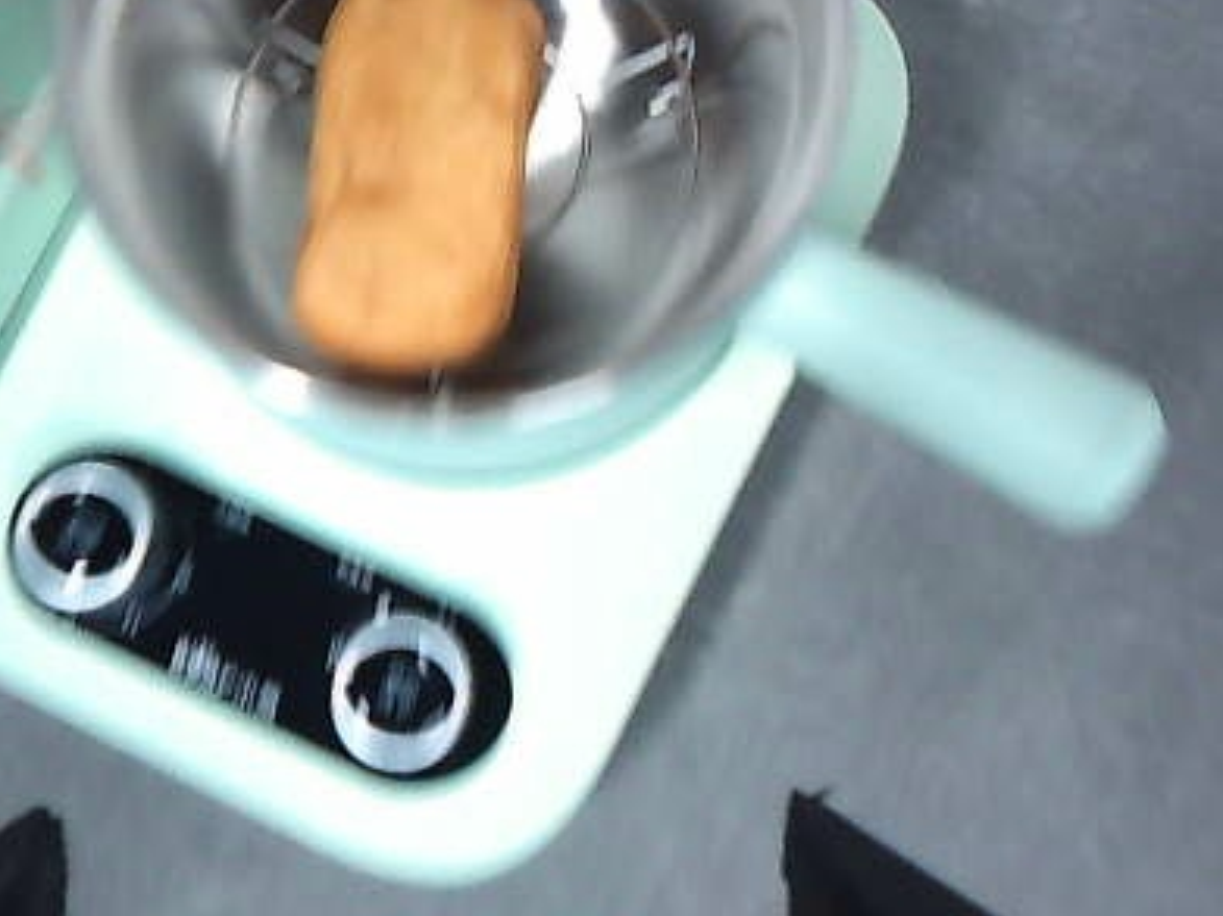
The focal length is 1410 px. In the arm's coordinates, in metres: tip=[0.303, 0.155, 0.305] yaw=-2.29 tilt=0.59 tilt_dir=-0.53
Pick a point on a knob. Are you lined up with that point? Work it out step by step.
Knob: pixel (401, 689)
Where the gripper would land: (534, 831)
Offset right in the image ≈ -0.030 m
Offset up in the image ≈ 0.032 m
Image right, in the arm's axes = (cos(yaw), sin(yaw)) = (cos(-2.29), sin(-2.29)) = (-0.659, -0.752)
Image up, in the arm's axes = (-sin(yaw), cos(yaw)) = (0.752, -0.659)
Move = offset right × image right + offset up × image up = -0.030 × (-0.659, -0.752) + 0.032 × (0.752, -0.659) = (0.044, 0.001) m
Target = tip + move = (0.303, 0.155) + (0.044, 0.001) = (0.347, 0.156) m
Length of the move = √(0.044² + 0.001²) = 0.044 m
Lined up (within 0.02 m)? 0.044 ≥ 0.02, so no
